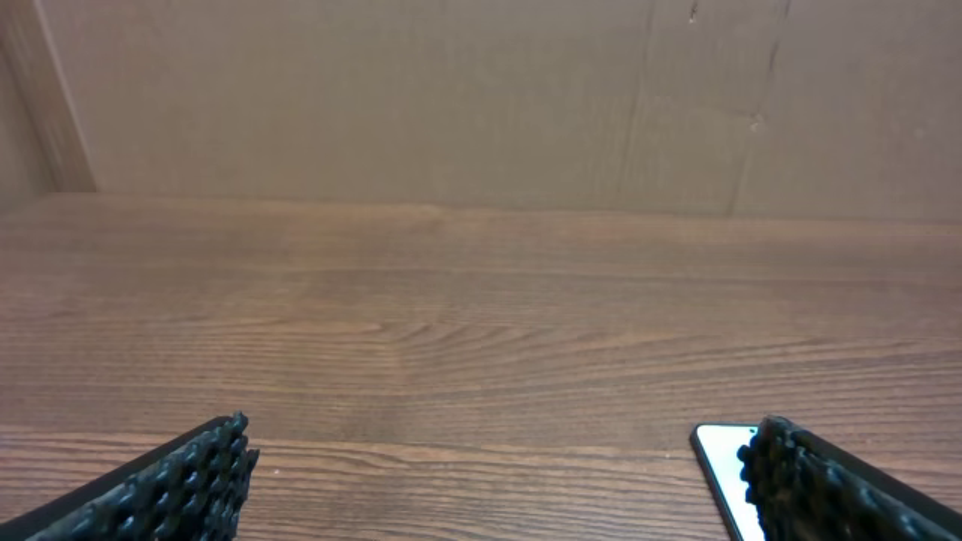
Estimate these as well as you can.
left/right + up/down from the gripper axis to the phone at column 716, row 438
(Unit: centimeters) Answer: right: 14.6, down: 15.5
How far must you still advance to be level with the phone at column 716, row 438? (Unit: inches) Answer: 6.1
